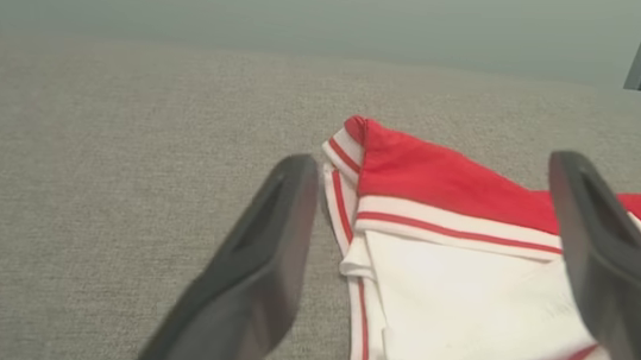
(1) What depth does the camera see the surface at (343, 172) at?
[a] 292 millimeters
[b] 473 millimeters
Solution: a
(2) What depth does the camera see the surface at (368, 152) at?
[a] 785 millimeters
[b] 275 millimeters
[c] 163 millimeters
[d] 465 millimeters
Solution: b
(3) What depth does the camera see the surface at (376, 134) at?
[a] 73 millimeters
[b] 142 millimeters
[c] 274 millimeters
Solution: c
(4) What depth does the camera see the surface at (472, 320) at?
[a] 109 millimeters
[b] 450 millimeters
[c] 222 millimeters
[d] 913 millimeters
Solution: c
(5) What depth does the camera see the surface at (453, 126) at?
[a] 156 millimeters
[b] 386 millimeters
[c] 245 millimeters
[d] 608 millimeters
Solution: b
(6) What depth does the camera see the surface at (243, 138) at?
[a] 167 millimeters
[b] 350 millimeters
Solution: b
